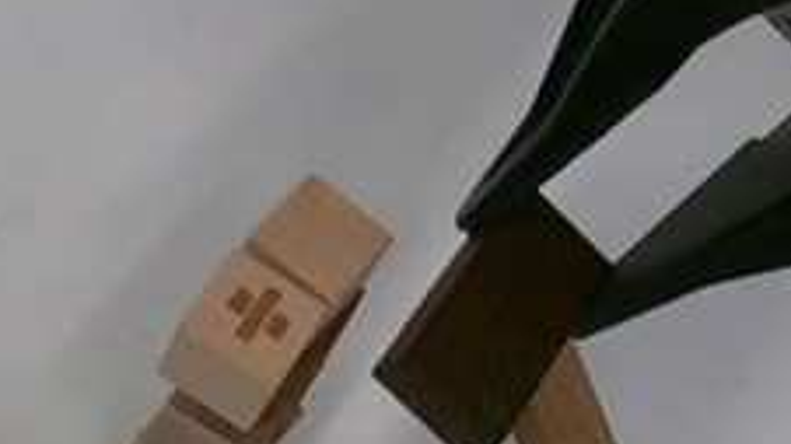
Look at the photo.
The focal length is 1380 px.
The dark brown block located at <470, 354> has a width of 3.0 cm.
